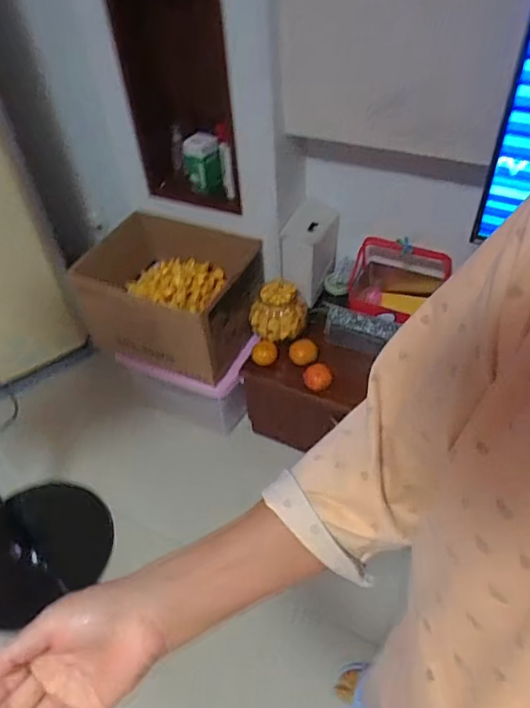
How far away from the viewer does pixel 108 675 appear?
337mm

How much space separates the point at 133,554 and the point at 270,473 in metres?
0.447

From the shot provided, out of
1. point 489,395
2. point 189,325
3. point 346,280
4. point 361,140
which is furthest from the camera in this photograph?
point 346,280

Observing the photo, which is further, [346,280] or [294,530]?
[346,280]

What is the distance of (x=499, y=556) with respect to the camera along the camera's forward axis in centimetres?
24.5

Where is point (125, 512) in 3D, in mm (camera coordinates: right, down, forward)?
(-399, 455, 1512)

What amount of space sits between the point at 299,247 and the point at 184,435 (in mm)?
668

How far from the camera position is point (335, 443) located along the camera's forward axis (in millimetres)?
396

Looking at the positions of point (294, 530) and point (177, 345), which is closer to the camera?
point (294, 530)

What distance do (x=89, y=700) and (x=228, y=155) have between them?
1.257 meters

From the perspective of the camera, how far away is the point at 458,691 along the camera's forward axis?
0.272 metres

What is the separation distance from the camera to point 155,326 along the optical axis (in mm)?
1332

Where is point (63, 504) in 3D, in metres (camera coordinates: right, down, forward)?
(-0.534, 0.397, 1.395)

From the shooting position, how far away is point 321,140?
1.250 metres

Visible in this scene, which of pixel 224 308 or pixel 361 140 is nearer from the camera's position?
pixel 361 140

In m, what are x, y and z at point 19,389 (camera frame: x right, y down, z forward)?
(-0.780, 0.114, 1.680)

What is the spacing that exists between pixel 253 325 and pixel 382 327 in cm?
33.8

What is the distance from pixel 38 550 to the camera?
1.345m

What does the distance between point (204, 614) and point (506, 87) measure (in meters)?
1.141

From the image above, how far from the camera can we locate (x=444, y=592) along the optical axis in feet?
0.947

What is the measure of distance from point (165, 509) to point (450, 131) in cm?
122.3

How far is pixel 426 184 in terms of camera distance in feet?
4.829

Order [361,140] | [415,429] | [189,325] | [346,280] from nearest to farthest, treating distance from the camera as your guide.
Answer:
[415,429]
[361,140]
[189,325]
[346,280]
